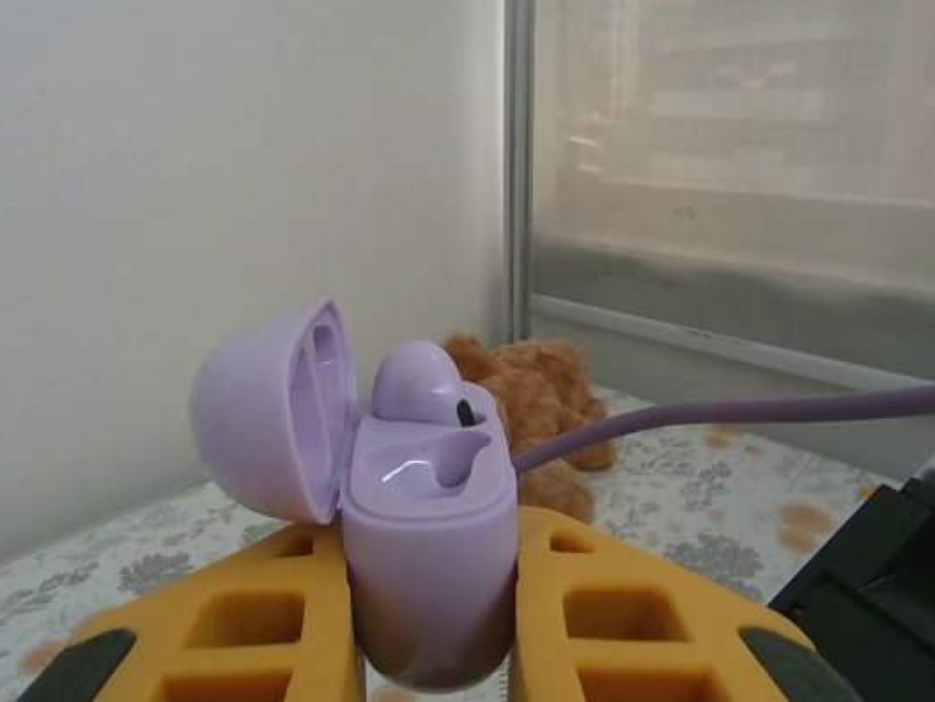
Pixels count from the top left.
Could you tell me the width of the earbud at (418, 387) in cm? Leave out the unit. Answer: 1.3
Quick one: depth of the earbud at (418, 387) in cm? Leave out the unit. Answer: 9.8
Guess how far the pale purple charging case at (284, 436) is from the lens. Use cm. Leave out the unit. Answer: 7.3
